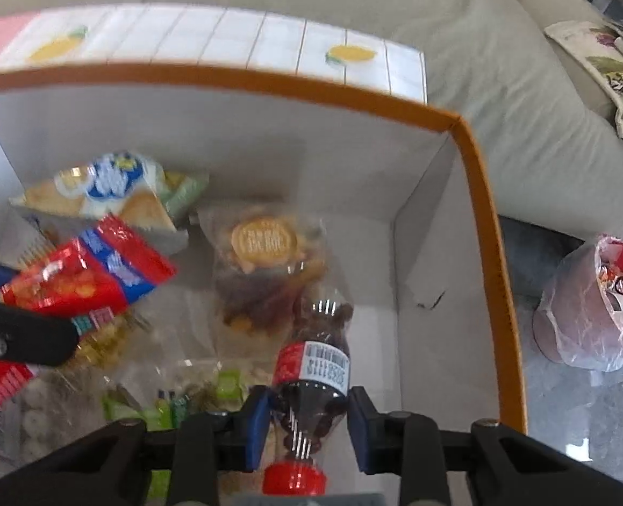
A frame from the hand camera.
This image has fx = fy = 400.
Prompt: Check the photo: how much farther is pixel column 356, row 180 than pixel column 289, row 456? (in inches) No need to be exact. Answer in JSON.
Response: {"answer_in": 6}

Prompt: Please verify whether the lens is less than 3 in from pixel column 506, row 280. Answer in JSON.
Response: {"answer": false}

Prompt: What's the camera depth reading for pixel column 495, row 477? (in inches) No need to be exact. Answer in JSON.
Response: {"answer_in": 2}

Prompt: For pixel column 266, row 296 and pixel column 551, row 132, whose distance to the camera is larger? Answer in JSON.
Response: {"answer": "pixel column 551, row 132"}

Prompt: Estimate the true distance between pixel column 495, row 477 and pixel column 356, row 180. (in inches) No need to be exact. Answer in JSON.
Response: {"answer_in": 8}

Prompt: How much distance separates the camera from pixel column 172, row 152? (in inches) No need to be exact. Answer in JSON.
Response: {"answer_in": 9}

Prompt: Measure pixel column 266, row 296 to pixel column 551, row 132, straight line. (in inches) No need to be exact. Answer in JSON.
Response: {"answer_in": 23}

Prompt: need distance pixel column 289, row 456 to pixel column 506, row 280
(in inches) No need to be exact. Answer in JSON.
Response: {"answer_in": 4}

